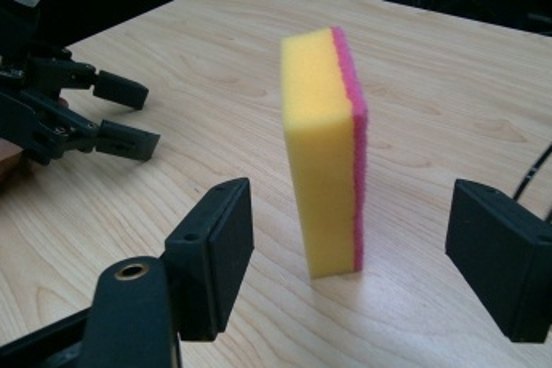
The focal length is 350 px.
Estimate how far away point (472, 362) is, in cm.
16.2
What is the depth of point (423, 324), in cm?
17.5
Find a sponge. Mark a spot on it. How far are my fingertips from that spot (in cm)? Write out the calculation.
Where the fingertips would meet: at (350, 212), depth ≈ 11.2 cm
Sponge: at (324, 103), depth ≈ 12.0 cm
Ahead = object depth − fingertip depth = 12.0 − 11.2 = 0.8 cm
Right of the fingertips ≈ -0.8 cm
Down from the fingertips ≈ -3.7 cm
Distance = √(ahead² + right² + down²) = √(0.8² + (-0.8)² + (-3.7)²) = 3.9 cm
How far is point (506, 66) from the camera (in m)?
0.324
